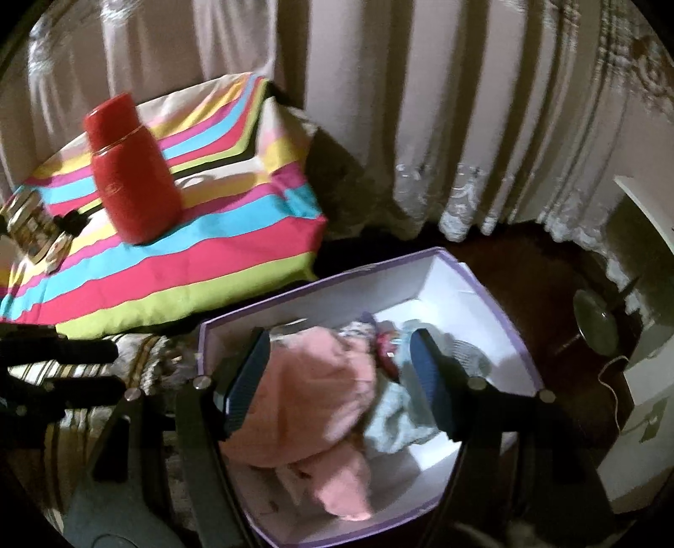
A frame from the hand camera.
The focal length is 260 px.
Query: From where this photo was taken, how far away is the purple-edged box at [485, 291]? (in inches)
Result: 10.5 in.
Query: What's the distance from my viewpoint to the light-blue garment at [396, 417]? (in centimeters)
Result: 22.7 cm.
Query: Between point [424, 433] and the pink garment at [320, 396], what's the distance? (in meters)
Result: 0.137 m.
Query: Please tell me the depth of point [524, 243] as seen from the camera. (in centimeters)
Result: 122.8 cm.
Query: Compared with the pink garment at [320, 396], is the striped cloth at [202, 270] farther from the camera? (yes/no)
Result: Yes.
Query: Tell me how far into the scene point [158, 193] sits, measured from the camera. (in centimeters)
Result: 30.4 cm.
